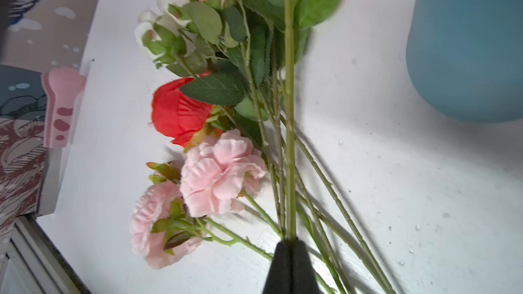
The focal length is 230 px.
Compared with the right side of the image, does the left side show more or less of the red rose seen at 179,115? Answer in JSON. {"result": "more"}
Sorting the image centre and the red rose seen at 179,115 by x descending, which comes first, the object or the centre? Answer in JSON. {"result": "the centre"}
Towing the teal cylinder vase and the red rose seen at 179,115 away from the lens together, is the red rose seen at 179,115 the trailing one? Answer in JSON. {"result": "no"}
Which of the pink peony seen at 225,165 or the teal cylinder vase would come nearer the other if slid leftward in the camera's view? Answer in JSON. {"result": "the teal cylinder vase"}
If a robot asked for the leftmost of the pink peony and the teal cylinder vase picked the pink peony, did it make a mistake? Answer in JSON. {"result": "no"}
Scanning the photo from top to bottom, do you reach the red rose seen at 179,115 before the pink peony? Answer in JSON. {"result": "yes"}
